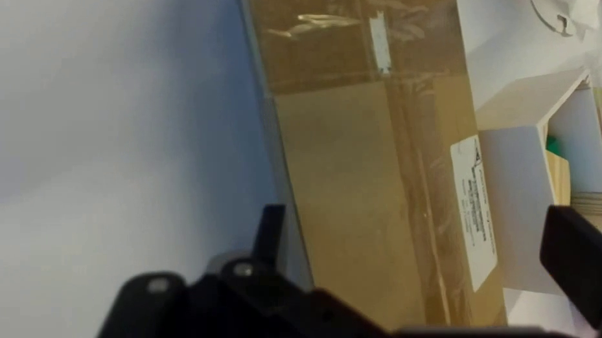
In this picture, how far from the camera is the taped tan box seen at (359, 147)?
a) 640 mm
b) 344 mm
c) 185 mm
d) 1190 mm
c)
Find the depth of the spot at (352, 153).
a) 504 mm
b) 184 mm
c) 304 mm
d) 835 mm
b)
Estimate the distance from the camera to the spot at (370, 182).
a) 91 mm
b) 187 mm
b)
